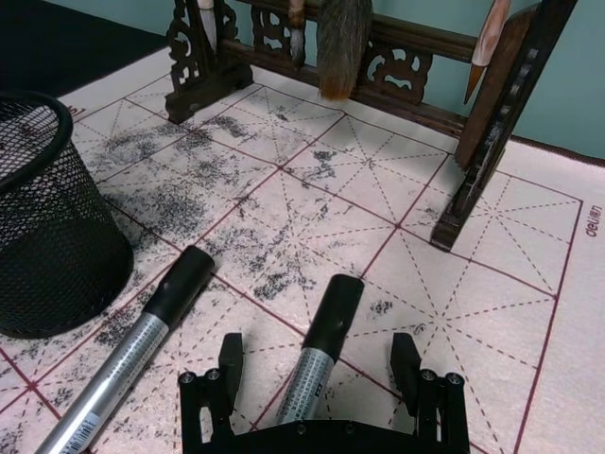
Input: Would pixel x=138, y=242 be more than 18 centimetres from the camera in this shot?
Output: Yes.
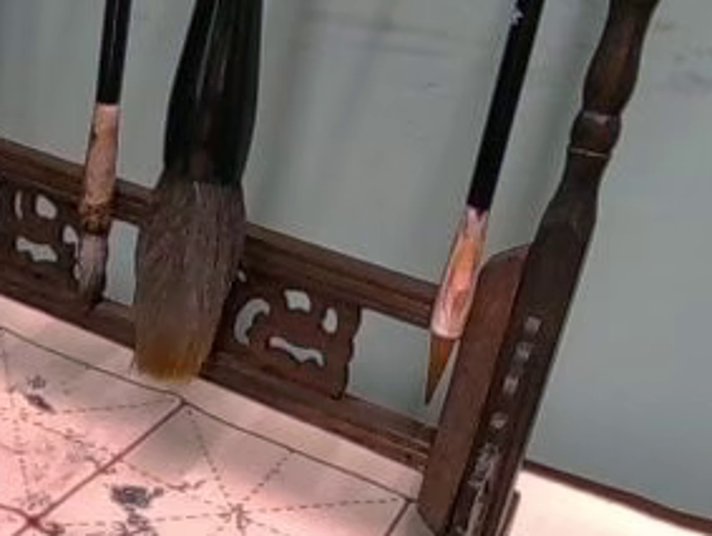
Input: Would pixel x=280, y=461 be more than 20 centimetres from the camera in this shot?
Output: Yes.
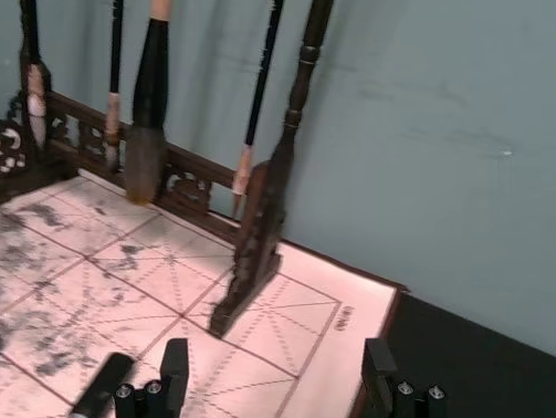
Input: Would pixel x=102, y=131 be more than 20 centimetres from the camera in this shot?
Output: Yes.
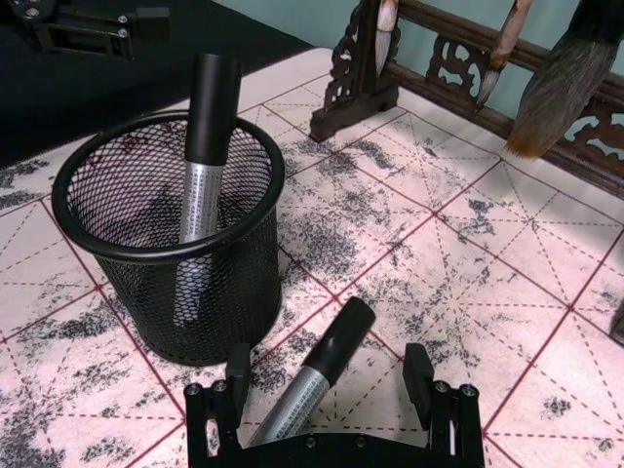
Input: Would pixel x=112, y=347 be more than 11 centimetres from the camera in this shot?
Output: Yes.
